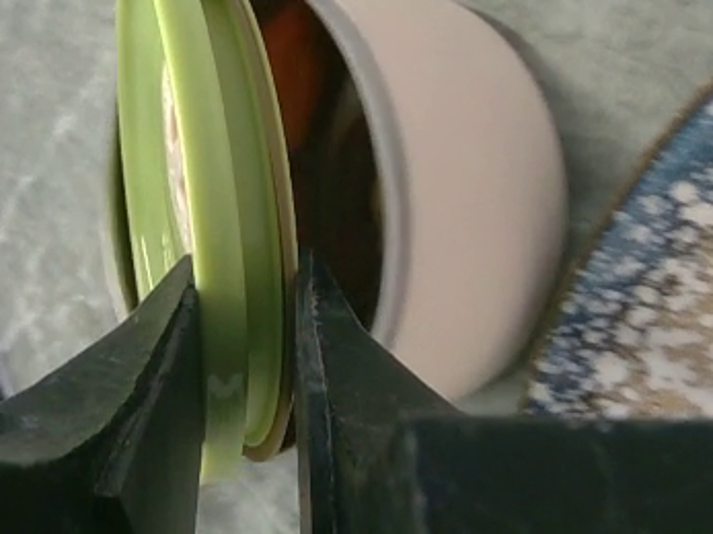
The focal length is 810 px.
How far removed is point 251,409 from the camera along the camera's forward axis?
137mm

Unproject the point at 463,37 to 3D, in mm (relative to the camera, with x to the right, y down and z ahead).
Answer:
(24, -52, 180)

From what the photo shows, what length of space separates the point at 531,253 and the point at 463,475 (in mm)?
149

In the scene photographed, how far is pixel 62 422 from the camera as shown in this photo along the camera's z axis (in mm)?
74

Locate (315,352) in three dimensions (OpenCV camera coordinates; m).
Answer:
(-0.005, 0.010, 0.098)

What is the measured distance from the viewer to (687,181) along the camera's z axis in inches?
6.07

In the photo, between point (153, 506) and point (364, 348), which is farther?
point (364, 348)

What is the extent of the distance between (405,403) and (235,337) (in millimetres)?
47

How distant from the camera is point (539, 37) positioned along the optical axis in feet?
0.638

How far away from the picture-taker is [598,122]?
18.6 centimetres

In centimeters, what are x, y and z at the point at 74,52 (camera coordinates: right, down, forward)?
(-14.0, -10.6, 38.1)

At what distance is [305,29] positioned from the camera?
0.175 meters

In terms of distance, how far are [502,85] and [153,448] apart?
5.03 inches

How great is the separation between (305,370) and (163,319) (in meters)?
0.025

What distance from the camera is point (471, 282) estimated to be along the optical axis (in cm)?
16.3

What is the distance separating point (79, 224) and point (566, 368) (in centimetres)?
28.5

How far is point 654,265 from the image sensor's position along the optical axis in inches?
6.44

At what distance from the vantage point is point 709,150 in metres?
0.150

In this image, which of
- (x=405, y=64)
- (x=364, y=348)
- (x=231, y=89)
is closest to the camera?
(x=364, y=348)

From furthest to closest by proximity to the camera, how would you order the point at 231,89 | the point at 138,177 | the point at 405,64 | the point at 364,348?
the point at 138,177 → the point at 405,64 → the point at 231,89 → the point at 364,348

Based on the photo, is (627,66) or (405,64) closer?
(405,64)

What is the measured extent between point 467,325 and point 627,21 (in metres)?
0.076

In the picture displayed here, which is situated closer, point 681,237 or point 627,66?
point 681,237
